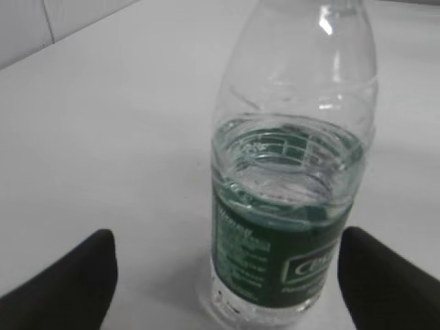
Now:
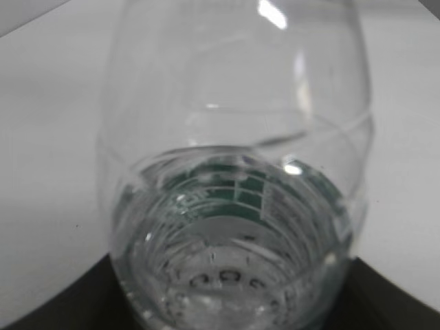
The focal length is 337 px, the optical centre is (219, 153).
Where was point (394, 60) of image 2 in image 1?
out of view
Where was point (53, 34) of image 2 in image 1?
[136, 28]
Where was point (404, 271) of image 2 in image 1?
[413, 246]
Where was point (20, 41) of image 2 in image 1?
[109, 31]
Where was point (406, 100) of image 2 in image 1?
out of view
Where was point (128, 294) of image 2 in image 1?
on the gripper
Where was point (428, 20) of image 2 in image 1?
out of view
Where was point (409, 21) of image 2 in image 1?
out of view
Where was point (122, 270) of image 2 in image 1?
on the gripper
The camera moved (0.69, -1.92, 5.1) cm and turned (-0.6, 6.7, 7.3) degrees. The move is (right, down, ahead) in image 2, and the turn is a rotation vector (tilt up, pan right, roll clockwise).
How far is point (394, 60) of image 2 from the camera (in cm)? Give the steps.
Match in image 1: out of view, so can't triangulate
Estimated depth ≈ 36.4 cm
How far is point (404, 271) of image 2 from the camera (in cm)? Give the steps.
Match in image 1: (413, 246)
Lens distortion: small
With the camera's turn undone = (413, 246) rotated by (0.6, -6.7, -7.3) degrees = (372, 215)
Shift in y = 215 - 271 = -56 px
Pixels from centre = 215 - 153 = 62 px
Depth = (focal length * move down - pixels from centre * move ahead) / shift = (337 * (-1.92) - 62 * 5.1) / (-56) = (-647.04 - 316.2) / (-56) = -963.24 / (-56) = 17.2 cm
